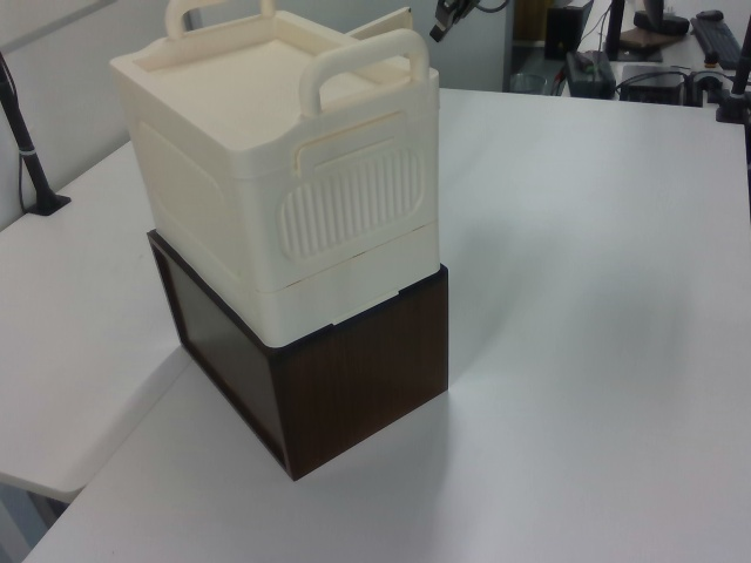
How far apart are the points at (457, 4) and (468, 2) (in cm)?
1.9
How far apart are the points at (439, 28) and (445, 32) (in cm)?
1.2
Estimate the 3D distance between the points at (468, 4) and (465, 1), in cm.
0.8
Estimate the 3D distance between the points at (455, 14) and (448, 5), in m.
0.050
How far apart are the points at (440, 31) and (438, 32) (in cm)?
0.5
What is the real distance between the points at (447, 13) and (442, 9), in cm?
1.1
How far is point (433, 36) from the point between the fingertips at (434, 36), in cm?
1.3
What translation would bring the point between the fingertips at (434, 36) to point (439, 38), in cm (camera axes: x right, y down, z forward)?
0.7, 0.6, -1.1
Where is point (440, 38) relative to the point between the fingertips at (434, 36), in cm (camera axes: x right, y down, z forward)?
0.9, 0.6, -1.3
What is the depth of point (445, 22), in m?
1.122
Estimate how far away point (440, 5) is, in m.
1.087
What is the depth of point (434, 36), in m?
1.175
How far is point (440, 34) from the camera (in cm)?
117.3
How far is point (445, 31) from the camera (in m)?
1.166
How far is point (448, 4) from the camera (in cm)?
108.3
